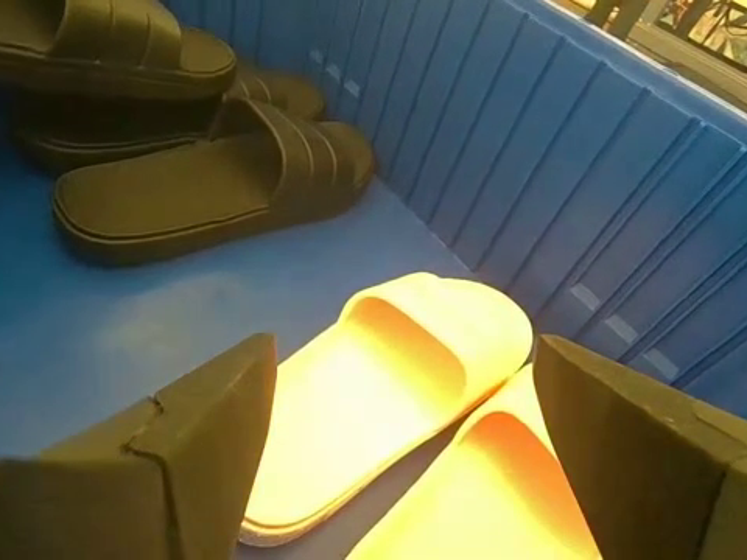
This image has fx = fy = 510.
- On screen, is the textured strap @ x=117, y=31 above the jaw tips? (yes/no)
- Yes.
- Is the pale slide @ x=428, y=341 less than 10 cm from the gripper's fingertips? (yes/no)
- no
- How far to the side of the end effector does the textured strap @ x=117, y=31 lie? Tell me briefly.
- Best guess: 17.1 cm left.
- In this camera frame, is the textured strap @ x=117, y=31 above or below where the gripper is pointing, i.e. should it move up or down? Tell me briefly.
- Up, toward the textured strap @ x=117, y=31.
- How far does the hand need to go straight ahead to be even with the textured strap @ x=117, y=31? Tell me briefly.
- 26.5 cm ahead.
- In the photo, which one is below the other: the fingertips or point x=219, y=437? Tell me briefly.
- In the photo, point x=219, y=437 is below the fingertips.
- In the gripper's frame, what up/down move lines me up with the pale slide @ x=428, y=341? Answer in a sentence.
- Go 8.3 cm down.
